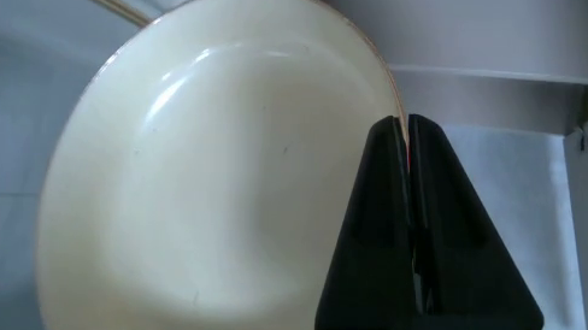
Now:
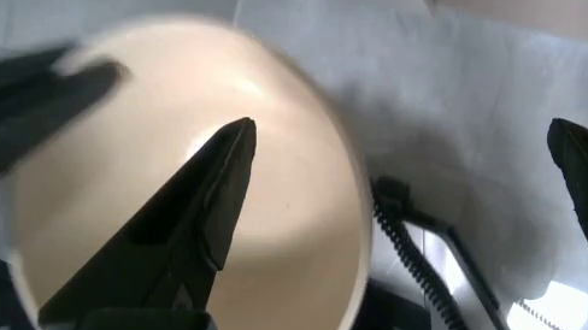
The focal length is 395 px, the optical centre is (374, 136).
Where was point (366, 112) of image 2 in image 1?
hidden
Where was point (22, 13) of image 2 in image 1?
[25, 167]
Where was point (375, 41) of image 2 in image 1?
hidden
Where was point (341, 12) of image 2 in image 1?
hidden
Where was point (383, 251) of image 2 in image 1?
hidden
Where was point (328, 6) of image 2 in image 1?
hidden
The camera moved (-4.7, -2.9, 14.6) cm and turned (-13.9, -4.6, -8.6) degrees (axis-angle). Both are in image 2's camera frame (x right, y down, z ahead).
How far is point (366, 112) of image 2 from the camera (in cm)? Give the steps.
Match in image 1: hidden, so can't triangulate
Depth ≈ 74.8 cm
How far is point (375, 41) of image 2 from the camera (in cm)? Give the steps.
Match in image 1: hidden, so can't triangulate
Depth ≈ 73.4 cm
